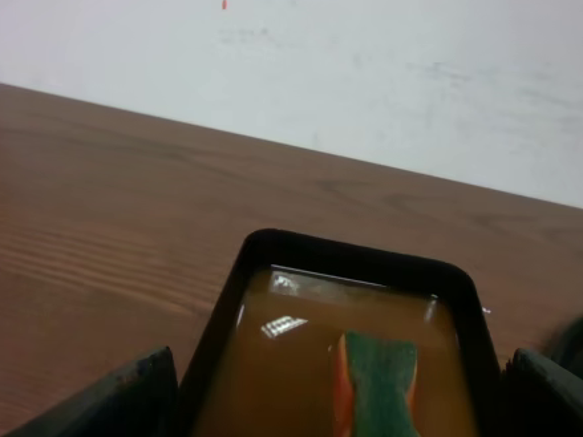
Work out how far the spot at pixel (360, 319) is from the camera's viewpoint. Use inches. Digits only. 13.2
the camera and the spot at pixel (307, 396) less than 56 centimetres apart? Yep
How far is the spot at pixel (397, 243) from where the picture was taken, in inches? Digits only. 17.3
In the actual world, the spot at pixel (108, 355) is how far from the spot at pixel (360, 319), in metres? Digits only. 0.178
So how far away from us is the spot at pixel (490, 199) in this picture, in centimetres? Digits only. 55.4
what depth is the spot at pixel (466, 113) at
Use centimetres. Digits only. 54.0
